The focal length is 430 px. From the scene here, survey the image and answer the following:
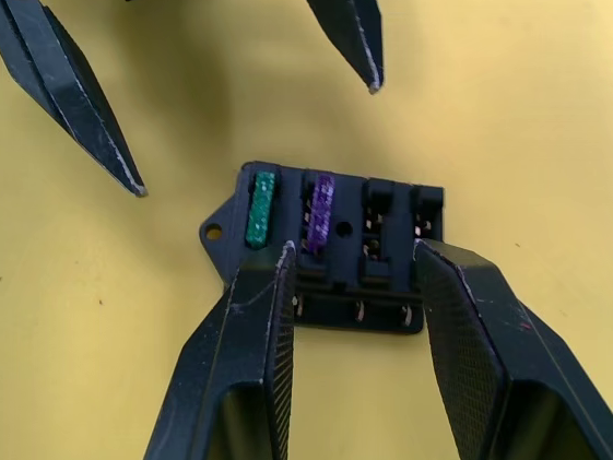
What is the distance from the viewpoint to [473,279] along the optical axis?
0.07m

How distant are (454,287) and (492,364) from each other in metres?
0.02

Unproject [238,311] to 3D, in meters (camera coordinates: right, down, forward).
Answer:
(-0.011, 0.013, 0.070)

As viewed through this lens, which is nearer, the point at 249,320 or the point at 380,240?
the point at 249,320

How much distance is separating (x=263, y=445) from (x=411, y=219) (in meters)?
0.10

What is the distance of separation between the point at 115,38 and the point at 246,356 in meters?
0.14

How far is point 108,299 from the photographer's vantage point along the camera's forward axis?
0.458ft

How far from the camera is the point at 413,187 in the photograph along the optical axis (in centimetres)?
14.6

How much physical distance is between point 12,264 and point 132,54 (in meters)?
0.08

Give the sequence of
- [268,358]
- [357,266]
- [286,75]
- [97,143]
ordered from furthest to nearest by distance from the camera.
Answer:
[286,75]
[357,266]
[97,143]
[268,358]

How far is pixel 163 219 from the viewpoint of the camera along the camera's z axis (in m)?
0.15

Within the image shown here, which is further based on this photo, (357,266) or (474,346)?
(357,266)

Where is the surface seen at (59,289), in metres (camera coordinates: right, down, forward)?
(-0.077, 0.018, 0.138)

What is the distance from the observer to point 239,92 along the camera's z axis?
165mm

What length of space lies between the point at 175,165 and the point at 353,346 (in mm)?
87

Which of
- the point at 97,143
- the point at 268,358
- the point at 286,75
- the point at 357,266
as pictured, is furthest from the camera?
the point at 286,75

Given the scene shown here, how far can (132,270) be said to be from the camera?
14.2 centimetres

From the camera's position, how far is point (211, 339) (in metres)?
0.07

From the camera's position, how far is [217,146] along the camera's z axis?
0.521 feet

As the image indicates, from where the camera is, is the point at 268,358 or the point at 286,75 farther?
the point at 286,75

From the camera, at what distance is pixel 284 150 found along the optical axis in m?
0.16

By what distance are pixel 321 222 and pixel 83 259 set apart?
0.254 ft

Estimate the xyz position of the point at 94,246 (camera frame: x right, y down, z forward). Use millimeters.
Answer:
(-68, 5, 142)
